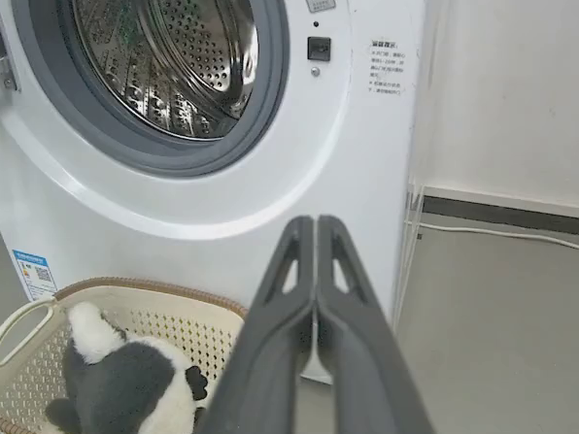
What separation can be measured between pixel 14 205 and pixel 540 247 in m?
0.958

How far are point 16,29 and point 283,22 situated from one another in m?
0.338

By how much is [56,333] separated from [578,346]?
781 mm

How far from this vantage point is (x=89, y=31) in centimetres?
63.5

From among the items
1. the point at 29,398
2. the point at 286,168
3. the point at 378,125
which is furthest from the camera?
the point at 29,398

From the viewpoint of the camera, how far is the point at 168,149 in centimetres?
59.2

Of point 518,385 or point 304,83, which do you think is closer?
point 304,83

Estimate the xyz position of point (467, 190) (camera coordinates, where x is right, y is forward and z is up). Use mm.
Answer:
(387, 1027, 58)

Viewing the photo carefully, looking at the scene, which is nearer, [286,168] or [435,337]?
[286,168]

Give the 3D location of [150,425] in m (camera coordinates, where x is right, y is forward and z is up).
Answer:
(-0.156, 0.545, -0.233)

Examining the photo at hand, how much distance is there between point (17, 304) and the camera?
2.864 feet

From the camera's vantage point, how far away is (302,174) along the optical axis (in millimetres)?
520

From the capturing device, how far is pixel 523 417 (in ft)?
2.136

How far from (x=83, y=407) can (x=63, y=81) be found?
397 mm

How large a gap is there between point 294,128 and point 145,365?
13.20 inches

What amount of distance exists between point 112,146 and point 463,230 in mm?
745

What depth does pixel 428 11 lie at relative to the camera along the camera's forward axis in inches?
15.63

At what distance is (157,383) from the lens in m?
0.569

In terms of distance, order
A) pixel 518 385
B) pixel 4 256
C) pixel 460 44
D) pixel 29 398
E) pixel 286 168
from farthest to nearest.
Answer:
pixel 4 256, pixel 460 44, pixel 518 385, pixel 29 398, pixel 286 168

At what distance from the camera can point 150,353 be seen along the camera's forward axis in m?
0.600

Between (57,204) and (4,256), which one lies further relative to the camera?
(4,256)

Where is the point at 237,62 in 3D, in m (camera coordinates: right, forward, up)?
(-0.096, 0.880, 0.287)

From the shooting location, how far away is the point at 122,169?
61.8 centimetres
